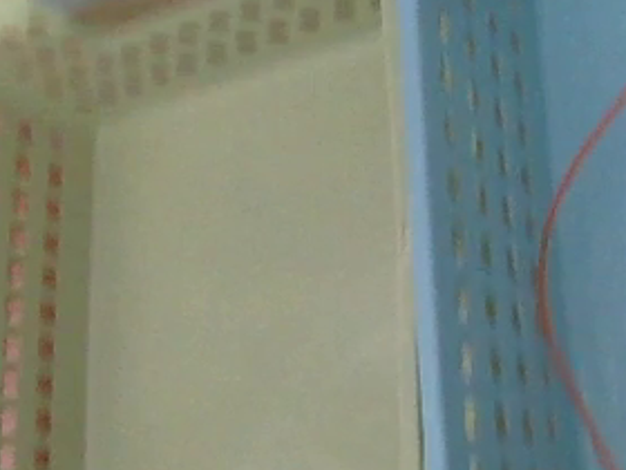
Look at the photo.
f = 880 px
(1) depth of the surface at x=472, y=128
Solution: 23.7cm
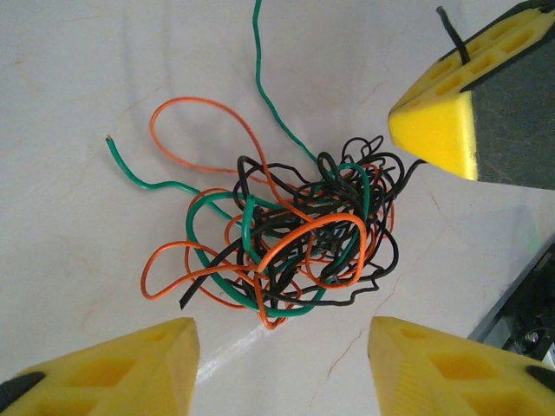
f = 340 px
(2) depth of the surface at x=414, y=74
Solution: 30.3cm
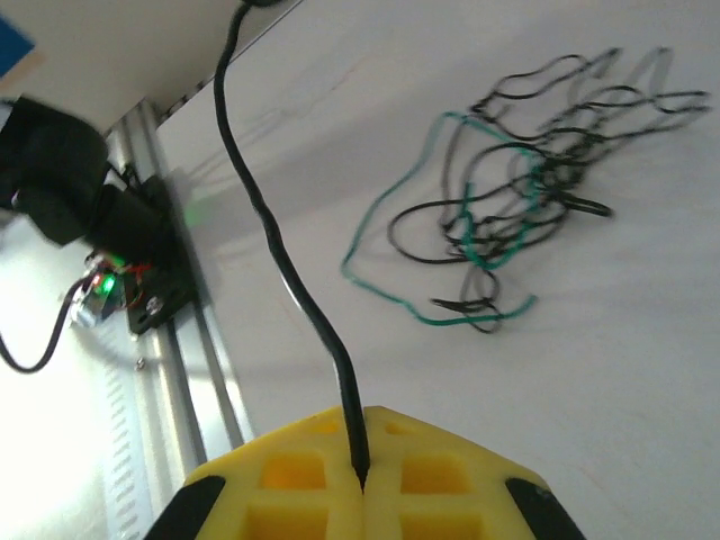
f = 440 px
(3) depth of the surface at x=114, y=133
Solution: 62.6cm
